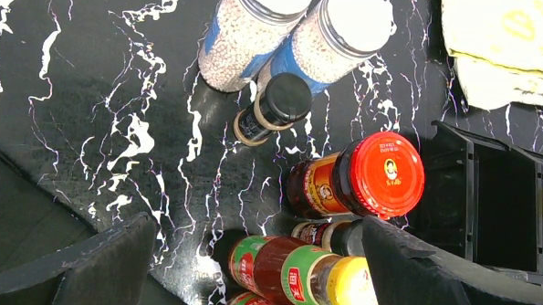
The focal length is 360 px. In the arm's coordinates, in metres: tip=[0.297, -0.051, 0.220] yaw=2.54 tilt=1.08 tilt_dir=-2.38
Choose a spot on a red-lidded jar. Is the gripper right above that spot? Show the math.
Red-lidded jar: at (374, 177)
Spot straight below the gripper: (183, 231)
Offset right in the image ≈ 0.118 m
Offset up in the image ≈ 0.040 m
Image right, in the arm's axes = (cos(yaw), sin(yaw)) = (cos(2.54), sin(2.54)) = (-0.824, 0.566)
Image up, in the arm's axes = (-sin(yaw), cos(yaw)) = (-0.566, -0.824)
Move = offset right · image right + offset up · image up = 0.118 · (-0.824, 0.566) + 0.040 · (-0.566, -0.824) = (-0.120, 0.034) m
Target = tip + move = (0.297, -0.051) + (-0.120, 0.034) = (0.177, -0.017) m
Length of the move = √((-0.120)² + 0.034²) = 0.125 m
Lined up (within 0.02 m)? 0.125 ≥ 0.02, so no
